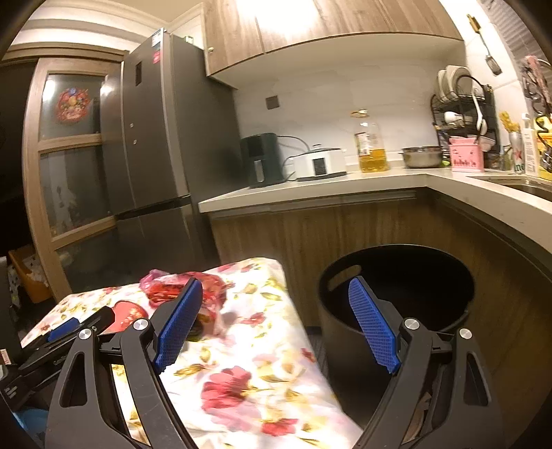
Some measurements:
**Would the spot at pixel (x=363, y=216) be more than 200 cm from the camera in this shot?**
nope

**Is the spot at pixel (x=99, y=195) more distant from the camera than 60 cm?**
yep

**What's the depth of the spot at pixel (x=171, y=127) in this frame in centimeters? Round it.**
Close to 80 cm.

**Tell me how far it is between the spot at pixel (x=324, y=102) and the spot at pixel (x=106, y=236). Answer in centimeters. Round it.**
I'd say 169 cm.

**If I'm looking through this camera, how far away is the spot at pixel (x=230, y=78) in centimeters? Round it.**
It's about 109 cm away.

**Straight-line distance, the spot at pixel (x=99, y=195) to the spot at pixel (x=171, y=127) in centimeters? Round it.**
86 cm

